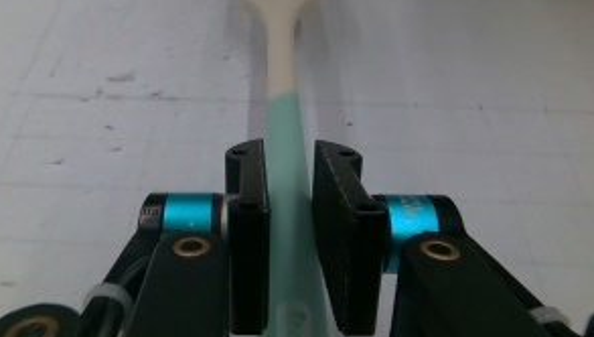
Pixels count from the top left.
**Guess how far the spot at pixel (195, 161) is from the lens.**
14.7cm

**Estimate how far the spot at pixel (71, 55) lies from the brush @ (280, 68) in the physical scene.**
9.4cm

**depth check: the spot at pixel (548, 258) beyond the spot at pixel (297, 153)? Answer yes or no.**
yes

**what depth is the brush @ (280, 68) at**
14.0cm

**From where this photo was taken, how far away is the spot at pixel (459, 86)?**
17.8cm

**Farther one, the spot at pixel (288, 122) or the spot at pixel (71, 55)?**
the spot at pixel (71, 55)

